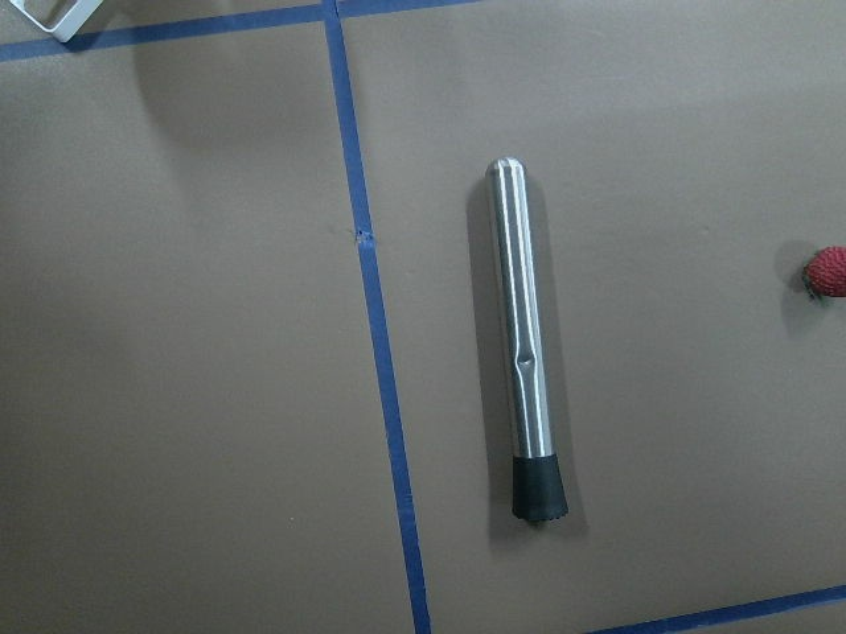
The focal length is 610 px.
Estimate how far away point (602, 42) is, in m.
0.370
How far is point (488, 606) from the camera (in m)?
0.371
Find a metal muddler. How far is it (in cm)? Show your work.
Location: (538, 492)
Edge pixels: (512, 158), (540, 519)
Apparent size = √((540 - 512)² + (519 - 158)²) = 362 px
Physical size ≈ 20.5 cm
Distance = focal length × physical size / apparent size = 610 × 20.5 / 362 = 34.5 cm
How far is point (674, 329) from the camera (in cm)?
37.6
